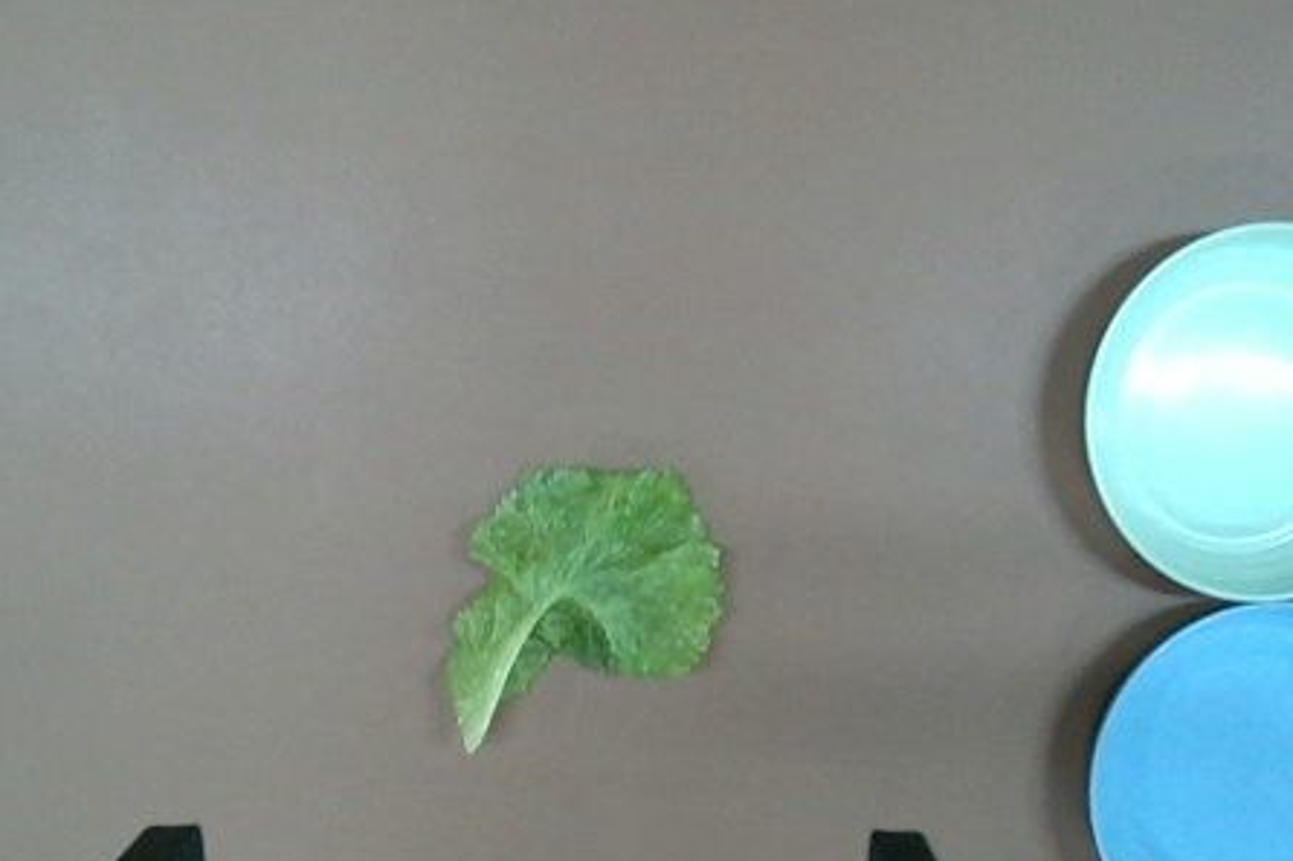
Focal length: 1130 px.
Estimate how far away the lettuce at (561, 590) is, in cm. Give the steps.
True size ≈ 14.4 cm
Opposite edges: (453, 630), (712, 536)
Apparent size = √((712 - 453)² + (630 - 536)²) = 276 px
Depth = focal length × true size / apparent size = 1130 × 14.4 / 276 = 59.0 cm
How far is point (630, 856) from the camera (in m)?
0.604
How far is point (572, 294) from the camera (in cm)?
58.5
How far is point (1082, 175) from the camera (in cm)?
59.9
